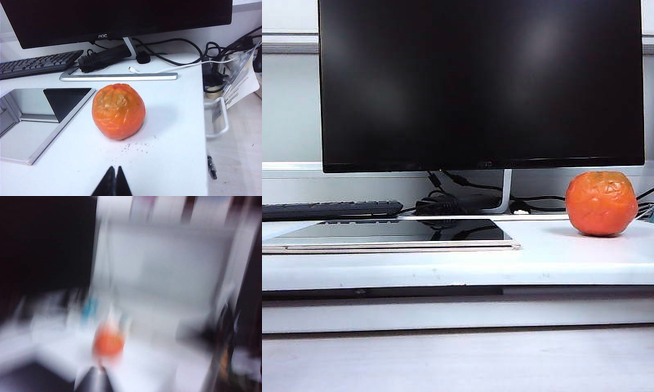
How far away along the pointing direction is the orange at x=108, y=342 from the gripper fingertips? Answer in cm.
29.5 cm
